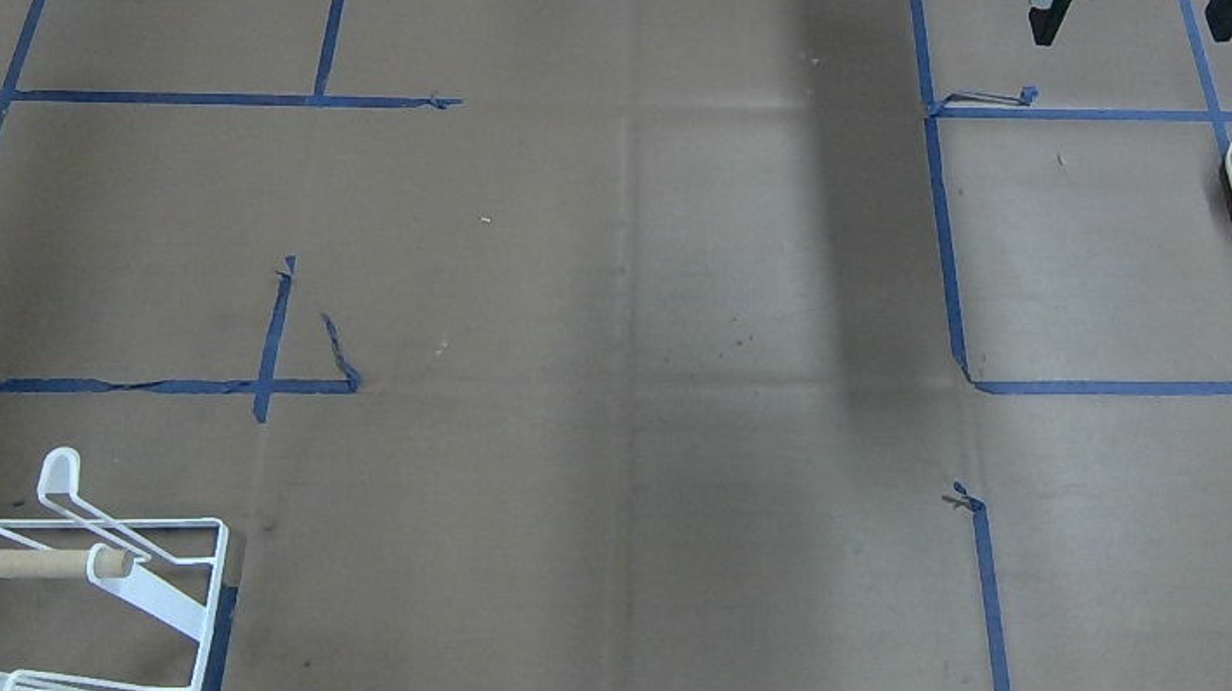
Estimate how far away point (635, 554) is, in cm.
79.6
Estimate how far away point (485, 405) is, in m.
0.84
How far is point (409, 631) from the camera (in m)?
0.77
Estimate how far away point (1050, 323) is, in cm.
89.5
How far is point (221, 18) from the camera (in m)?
0.99
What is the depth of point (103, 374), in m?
0.84
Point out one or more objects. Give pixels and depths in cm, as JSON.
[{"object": "white wire cup rack", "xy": [59, 660], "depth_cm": 74.8}]
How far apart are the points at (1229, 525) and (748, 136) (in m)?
0.45
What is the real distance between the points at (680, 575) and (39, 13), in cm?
69.6
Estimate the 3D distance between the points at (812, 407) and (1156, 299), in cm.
27.7
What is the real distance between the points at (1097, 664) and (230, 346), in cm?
62.5
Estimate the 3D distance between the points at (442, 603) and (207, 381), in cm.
23.1
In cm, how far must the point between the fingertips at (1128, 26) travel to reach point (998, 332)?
33.5
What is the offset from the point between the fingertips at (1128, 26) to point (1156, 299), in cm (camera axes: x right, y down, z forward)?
12.0, 16.0, 29.8
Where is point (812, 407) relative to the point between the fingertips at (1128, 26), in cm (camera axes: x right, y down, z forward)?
-14.1, 23.2, 24.5
